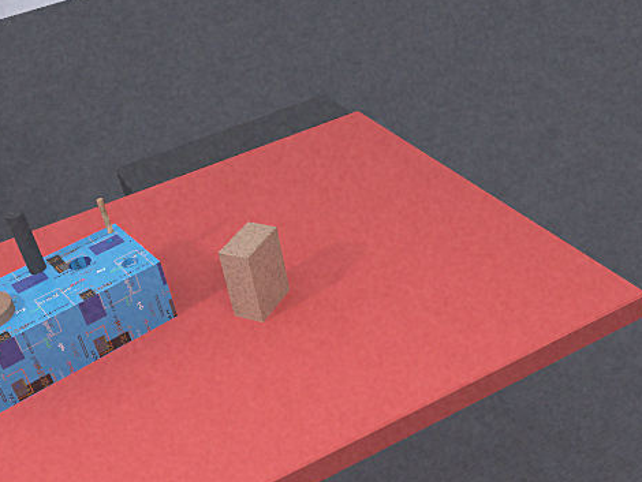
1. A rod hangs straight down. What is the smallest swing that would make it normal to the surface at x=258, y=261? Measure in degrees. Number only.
90
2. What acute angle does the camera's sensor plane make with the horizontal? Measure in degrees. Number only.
57
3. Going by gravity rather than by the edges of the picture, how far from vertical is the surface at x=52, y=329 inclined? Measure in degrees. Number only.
0
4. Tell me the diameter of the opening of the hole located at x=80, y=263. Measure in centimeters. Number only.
2.3
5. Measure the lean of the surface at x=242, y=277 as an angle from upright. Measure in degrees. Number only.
0
